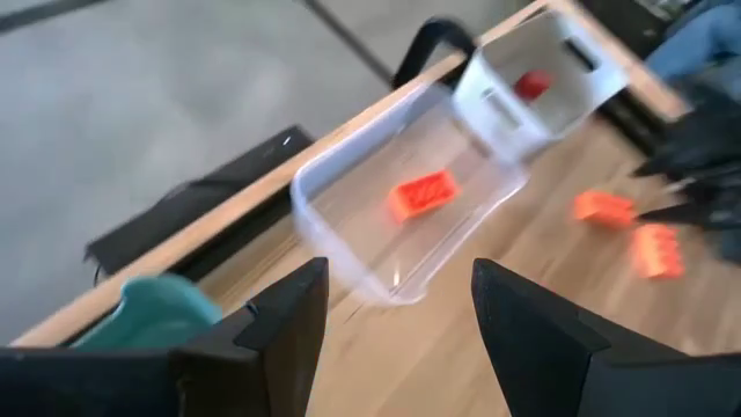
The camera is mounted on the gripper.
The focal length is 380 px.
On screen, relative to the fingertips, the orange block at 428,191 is higher.
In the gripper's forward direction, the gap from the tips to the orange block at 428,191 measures 277 millimetres.
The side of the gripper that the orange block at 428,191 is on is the right.
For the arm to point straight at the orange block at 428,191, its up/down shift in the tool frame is 58 millimetres down.
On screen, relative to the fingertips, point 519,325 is lower.
